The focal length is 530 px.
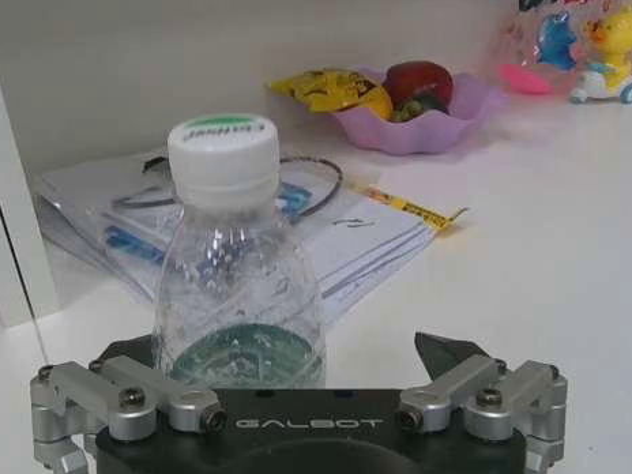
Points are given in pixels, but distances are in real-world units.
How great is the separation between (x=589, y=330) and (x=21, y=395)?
34.7 centimetres

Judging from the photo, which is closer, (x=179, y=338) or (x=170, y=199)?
(x=179, y=338)

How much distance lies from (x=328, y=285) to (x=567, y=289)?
16.8cm

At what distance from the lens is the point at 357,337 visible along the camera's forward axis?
1.106 ft

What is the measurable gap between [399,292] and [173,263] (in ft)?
0.761

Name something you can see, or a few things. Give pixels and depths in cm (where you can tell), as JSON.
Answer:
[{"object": "purple bowl", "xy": [414, 115], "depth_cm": 58.1}, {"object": "small clear water bottle", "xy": [241, 259]}]

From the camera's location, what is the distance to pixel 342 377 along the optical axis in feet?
1.001

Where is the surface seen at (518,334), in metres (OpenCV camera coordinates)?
(0.125, 0.061, 0.347)

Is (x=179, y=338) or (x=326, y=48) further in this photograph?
(x=326, y=48)

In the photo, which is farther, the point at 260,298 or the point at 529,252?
the point at 529,252

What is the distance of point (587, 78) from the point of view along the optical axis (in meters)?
0.750

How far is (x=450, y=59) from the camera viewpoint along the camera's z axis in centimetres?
80.3

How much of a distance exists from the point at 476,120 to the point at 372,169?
119 millimetres

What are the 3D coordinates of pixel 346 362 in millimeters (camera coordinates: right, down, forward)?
(17, 73, 316)

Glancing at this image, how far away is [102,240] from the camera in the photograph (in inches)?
15.69

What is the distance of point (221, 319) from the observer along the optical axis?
17.2 centimetres

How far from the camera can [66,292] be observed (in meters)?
0.375

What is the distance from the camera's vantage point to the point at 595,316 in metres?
0.367
